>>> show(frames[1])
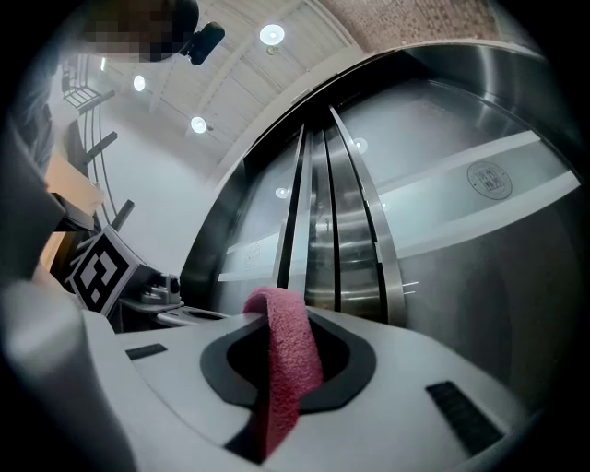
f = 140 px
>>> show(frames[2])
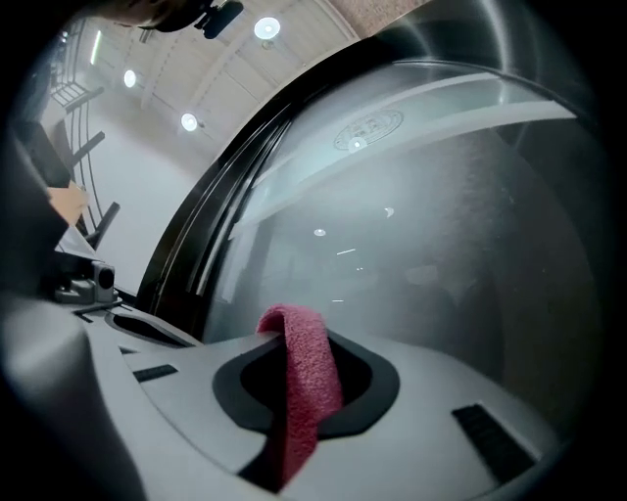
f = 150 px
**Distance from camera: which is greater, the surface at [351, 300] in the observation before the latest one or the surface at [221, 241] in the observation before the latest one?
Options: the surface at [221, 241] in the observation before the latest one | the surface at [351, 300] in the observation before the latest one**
the surface at [221, 241] in the observation before the latest one

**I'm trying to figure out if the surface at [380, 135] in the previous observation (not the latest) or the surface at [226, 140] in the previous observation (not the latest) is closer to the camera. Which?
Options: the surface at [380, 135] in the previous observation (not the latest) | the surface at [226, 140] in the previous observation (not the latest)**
the surface at [380, 135] in the previous observation (not the latest)

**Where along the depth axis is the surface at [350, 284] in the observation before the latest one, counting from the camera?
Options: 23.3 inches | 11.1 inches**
11.1 inches

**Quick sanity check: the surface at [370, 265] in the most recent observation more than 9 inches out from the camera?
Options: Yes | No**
No

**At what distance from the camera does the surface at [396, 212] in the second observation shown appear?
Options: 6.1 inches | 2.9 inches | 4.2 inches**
4.2 inches

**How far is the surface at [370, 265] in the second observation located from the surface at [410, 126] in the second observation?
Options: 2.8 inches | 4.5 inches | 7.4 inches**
7.4 inches

